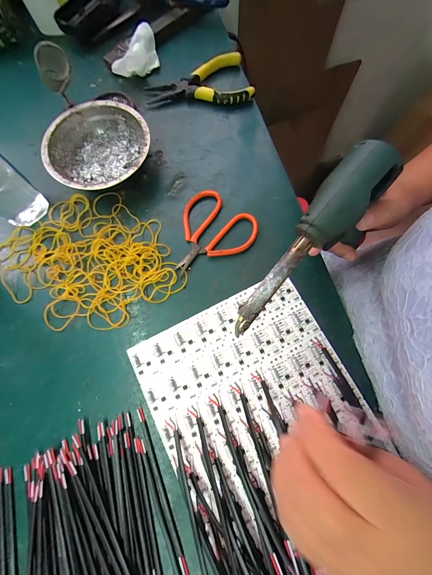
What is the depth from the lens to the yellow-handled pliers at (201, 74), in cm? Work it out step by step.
Edge pixels: (147, 103), (240, 65)
Actual size parallel to the image plane ≈ 14.1 cm
Size in the image = √((240 − 147)² + (103 − 65)²) = 100 px
Focal length ≈ 240 px
Depth = focal length × actual size ÷ size in the image = 240 × 14.1 ÷ 100 = 33.8 cm
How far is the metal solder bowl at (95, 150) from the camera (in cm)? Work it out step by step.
Edge pixels: (40, 146), (150, 146)
Actual size parallel to the image plane ≈ 14.0 cm
Size in the image = 150 − 40 = 110 px
Depth = focal length × actual size ÷ size in the image = 240 × 14.0 ÷ 110 = 30.5 cm
